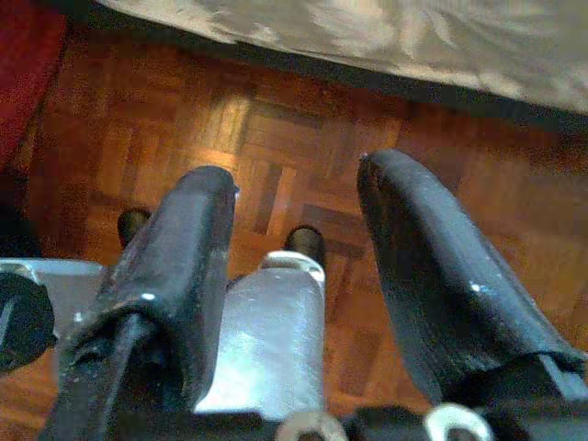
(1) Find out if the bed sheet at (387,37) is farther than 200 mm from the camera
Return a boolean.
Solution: true
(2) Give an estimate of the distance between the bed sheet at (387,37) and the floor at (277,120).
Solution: about 310 mm
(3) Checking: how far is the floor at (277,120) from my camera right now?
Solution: about 638 mm
